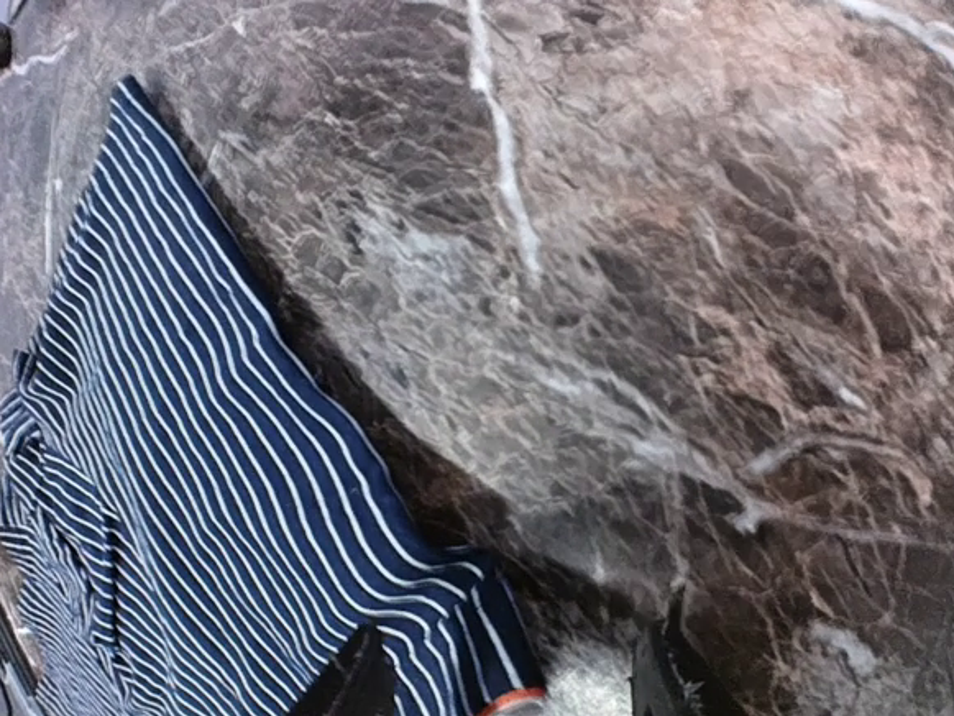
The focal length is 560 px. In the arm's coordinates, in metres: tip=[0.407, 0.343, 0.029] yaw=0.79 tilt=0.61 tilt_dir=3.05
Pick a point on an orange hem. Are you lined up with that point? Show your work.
Orange hem: pixel (531, 693)
Where the gripper would land if it went straight down: (516, 675)
Gap right in the picture ≈ 0.003 m
Gap up in the picture ≈ -0.004 m
Picture right, in the arm's axes = (cos(yaw), sin(yaw)) = (cos(0.79), sin(0.79)) = (0.704, 0.710)
Picture up, in the arm's axes = (-sin(yaw), cos(yaw)) = (-0.710, 0.704)
Move = gap right × picture right + gap up × picture up = 0.003 × (0.704, 0.710) + (-0.004) × (-0.710, 0.704) = (0.005, -0.001) m
Target = tip + move = (0.407, 0.343) + (0.005, -0.001) = (0.412, 0.342) m
Length of the move = √(0.005² + (-0.001)²) = 0.005 m
Lined up (within 0.02 m)? 0.005 < 0.02, so yes
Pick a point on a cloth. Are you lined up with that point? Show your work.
Cloth: pixel (206, 529)
Where the gripper would land if it went straight down: (516, 675)
Gap right in the picture ≈ -0.098 m
Gap up in the picture ≈ 0.014 m
Picture right, in the arm's axes = (cos(yaw), sin(yaw)) = (cos(0.79), sin(0.79)) = (0.704, 0.710)
Picture up, in the arm's axes = (-sin(yaw), cos(yaw)) = (-0.710, 0.704)
Move = gap right × picture right + gap up × picture up = -0.098 × (0.704, 0.710) + 0.014 × (-0.710, 0.704) = (-0.079, -0.060) m
Target = tip + move = (0.407, 0.343) + (-0.079, -0.060) = (0.328, 0.283) m
Length of the move = √((-0.079)² + (-0.060)²) = 0.099 m
Lined up (within 0.02 m)? 0.099 ≥ 0.02, so no
